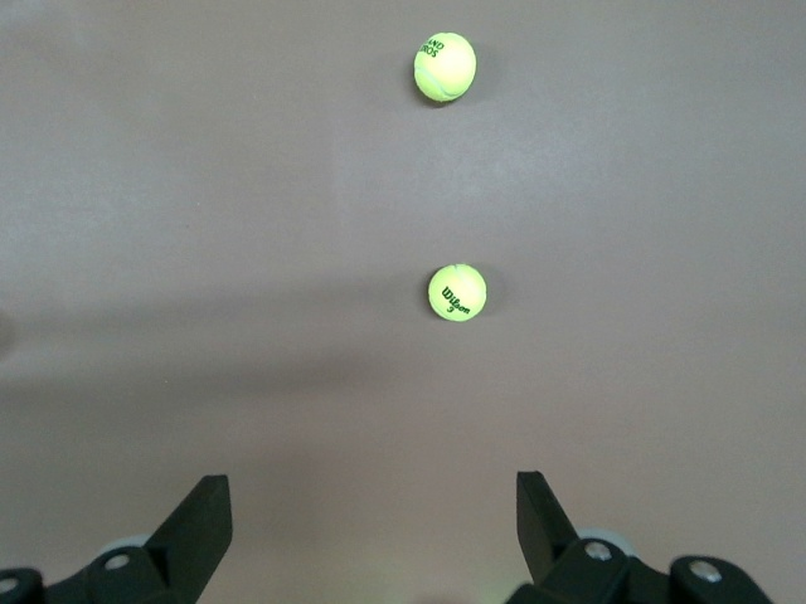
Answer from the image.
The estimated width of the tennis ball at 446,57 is 0.065 meters.
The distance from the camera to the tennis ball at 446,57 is 0.506 meters.
